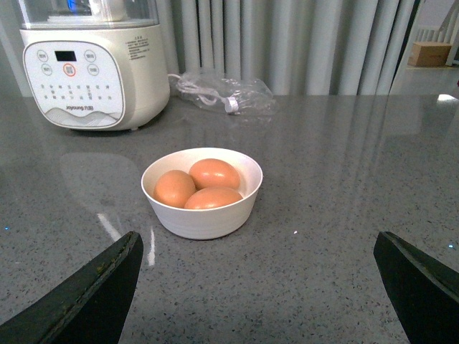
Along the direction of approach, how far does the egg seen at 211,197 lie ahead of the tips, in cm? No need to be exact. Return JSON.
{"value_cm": 13}
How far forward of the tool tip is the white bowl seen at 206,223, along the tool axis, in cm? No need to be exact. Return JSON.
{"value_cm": 12}
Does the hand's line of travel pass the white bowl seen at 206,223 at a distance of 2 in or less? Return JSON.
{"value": false}
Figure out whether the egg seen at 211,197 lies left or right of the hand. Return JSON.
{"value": "left"}
